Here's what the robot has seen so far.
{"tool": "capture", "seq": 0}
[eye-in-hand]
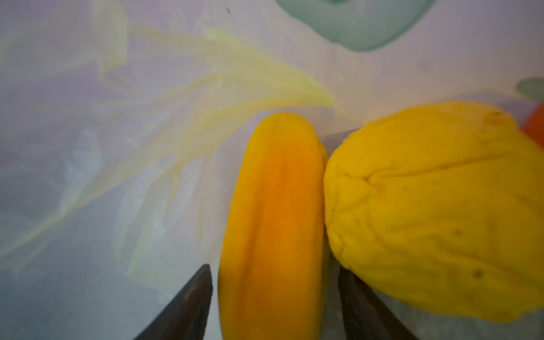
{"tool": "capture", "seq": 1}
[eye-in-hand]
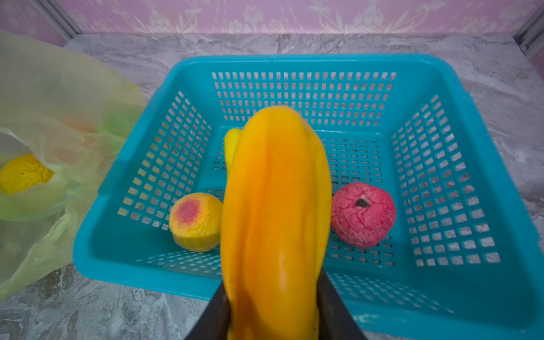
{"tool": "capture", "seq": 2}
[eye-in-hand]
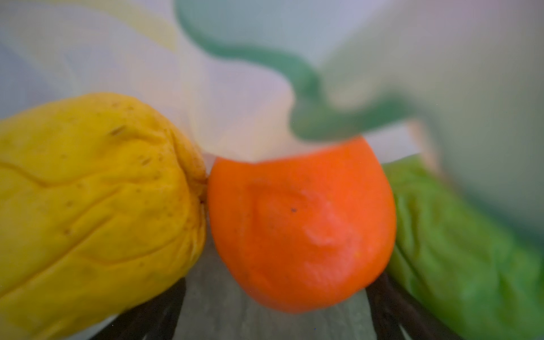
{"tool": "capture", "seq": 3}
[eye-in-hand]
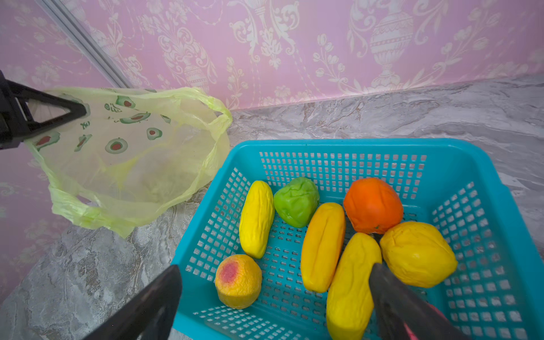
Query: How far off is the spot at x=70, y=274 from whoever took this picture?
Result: 0.429 meters
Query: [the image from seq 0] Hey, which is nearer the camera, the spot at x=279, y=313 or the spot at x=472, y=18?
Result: the spot at x=279, y=313
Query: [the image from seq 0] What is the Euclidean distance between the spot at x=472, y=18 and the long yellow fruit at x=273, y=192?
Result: 0.163 meters
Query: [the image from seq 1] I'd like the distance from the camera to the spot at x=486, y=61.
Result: 0.362 meters
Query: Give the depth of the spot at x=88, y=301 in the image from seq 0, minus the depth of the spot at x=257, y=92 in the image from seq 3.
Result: -0.442 meters
